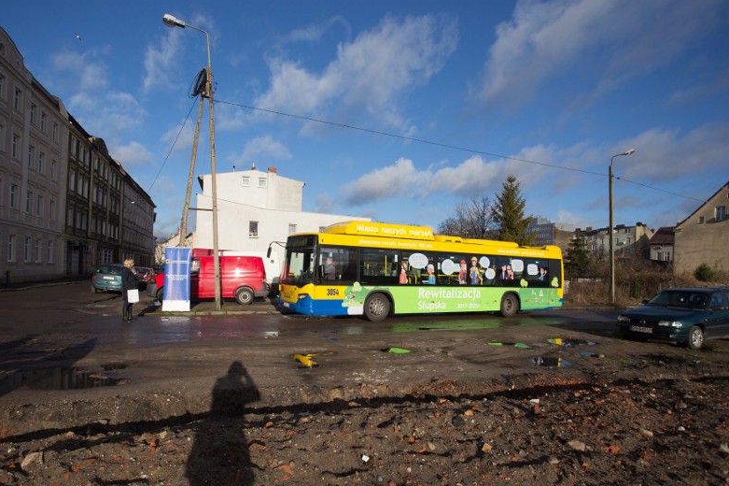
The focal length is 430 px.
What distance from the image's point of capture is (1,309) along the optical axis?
49.3 ft

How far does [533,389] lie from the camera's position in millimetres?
6546

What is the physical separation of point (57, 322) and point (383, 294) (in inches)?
380

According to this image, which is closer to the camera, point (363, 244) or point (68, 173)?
point (363, 244)

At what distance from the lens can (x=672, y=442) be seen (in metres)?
4.29

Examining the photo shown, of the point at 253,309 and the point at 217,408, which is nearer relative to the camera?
the point at 217,408

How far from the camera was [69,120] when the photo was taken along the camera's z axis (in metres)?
40.1

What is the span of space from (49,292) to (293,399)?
80.0ft

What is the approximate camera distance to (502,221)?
107 feet

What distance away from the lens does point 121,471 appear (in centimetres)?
350

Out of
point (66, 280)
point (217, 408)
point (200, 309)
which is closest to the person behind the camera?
point (217, 408)

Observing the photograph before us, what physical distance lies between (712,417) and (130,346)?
399 inches

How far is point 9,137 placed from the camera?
30.0m

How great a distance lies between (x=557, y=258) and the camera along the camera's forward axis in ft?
59.4

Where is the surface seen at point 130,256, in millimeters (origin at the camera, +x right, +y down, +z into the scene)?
(-37048, 2162, 68030)

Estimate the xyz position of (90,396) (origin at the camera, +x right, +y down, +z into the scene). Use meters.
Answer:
(-3.53, 1.98, 5.54)

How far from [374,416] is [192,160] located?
1547cm

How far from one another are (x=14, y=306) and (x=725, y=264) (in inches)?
2241

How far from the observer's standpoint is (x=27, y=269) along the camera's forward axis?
31.8 metres

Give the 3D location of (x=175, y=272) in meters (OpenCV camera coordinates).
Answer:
(-6.79, 1.07, 15.47)

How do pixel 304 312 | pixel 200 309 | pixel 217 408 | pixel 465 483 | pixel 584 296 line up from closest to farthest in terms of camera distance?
1. pixel 465 483
2. pixel 217 408
3. pixel 304 312
4. pixel 200 309
5. pixel 584 296

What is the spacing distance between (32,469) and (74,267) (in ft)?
156

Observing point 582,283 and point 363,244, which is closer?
point 363,244
